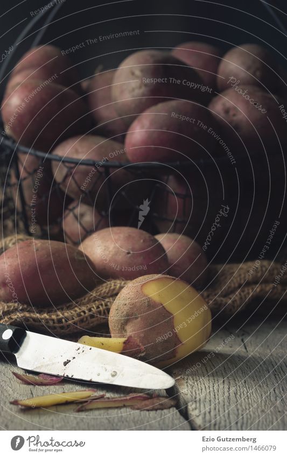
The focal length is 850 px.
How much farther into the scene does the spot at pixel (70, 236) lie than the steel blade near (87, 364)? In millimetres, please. 166 millimeters.
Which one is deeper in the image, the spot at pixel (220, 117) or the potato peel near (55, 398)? The spot at pixel (220, 117).
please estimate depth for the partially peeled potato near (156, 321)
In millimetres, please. 526 millimeters.
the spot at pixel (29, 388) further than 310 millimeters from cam Yes.
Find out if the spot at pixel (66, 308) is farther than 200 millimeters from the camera Yes.
